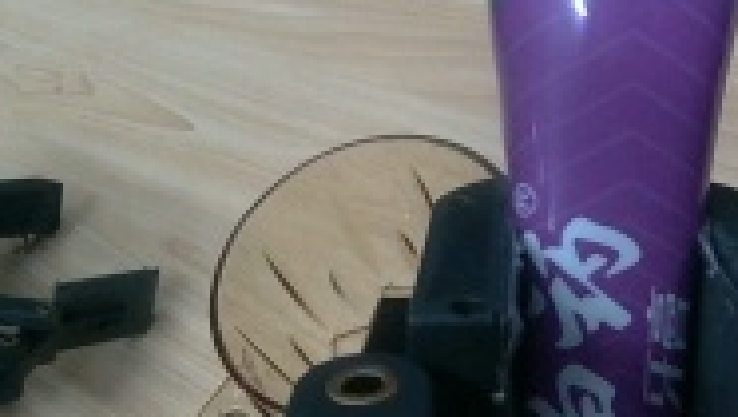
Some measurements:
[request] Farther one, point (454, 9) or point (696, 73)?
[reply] point (454, 9)
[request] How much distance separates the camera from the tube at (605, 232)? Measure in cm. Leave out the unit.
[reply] 8.4
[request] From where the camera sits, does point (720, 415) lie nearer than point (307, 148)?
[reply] Yes.
